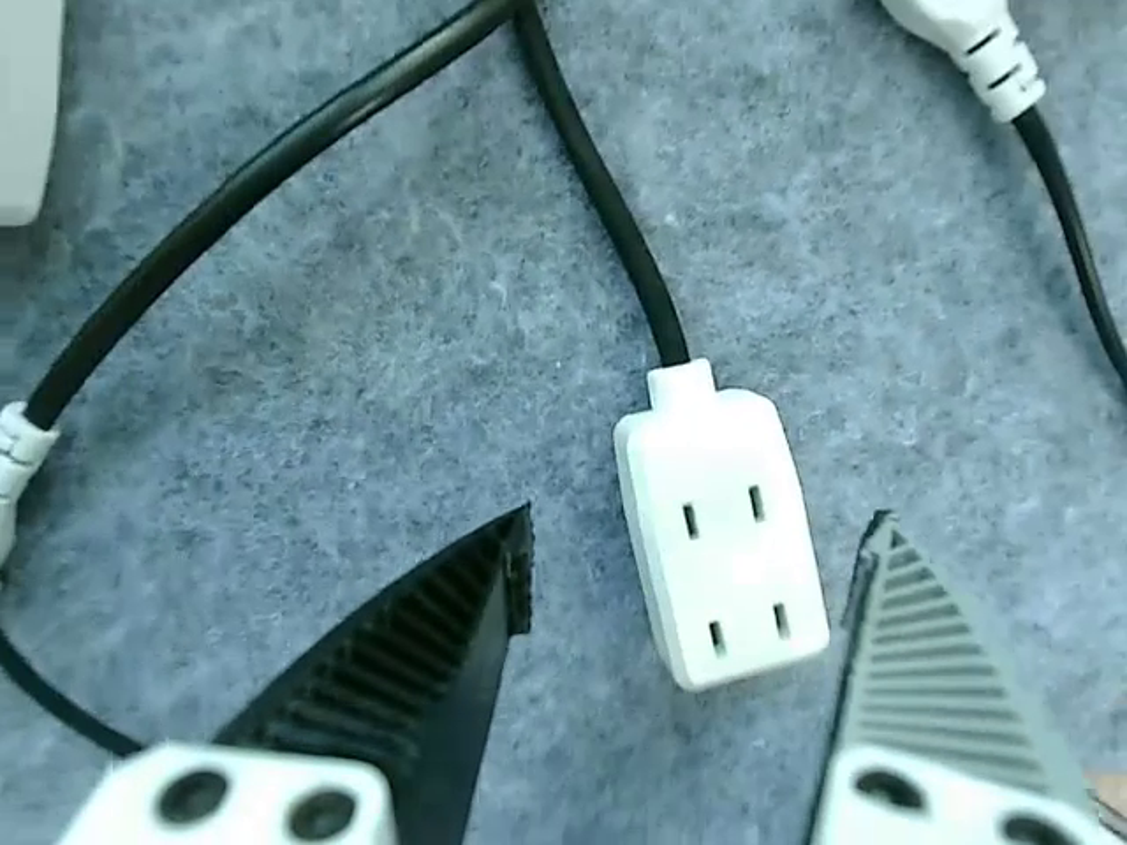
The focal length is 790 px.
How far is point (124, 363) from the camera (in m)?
0.144
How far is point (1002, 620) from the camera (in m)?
0.174
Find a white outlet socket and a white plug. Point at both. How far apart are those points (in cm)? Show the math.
White outlet socket: pixel (722, 548), depth: about 14.4 cm
White plug: pixel (960, 36), depth: about 14.3 cm
Difference across the image: about 10.1 cm
Depth difference = 14.4 - 14.3 = 0.1 cm
Distance = sqrt(difference across the image^2 + depth difference^2) = sqrt(10.1^2 + 0.1^2) = 10.1 cm
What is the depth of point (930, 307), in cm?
16.0
